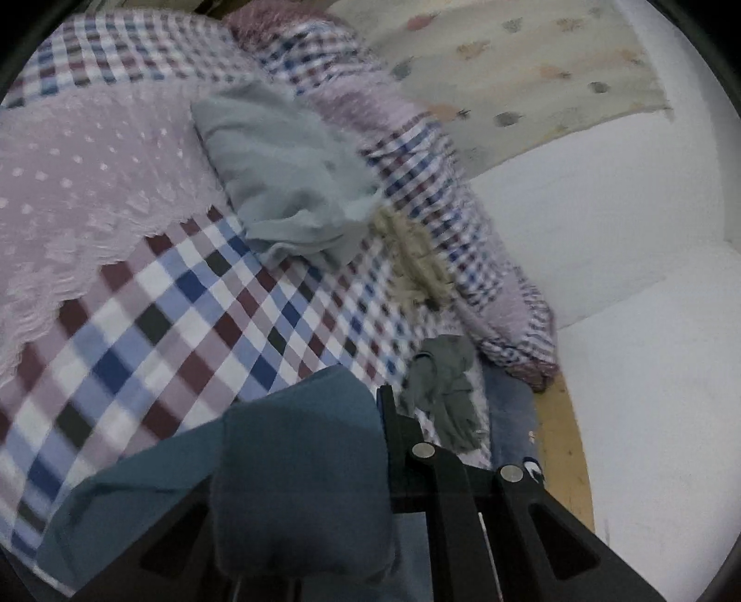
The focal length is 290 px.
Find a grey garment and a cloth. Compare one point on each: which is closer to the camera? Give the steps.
Grey garment: pixel (302, 193), depth ~ 27.7 cm
Cloth: pixel (420, 274), depth ~ 65.7 cm
Comparison: 27.7 < 65.7
Closer to the camera: grey garment
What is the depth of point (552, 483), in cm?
87.9
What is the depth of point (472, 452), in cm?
72.7
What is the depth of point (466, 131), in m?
0.974
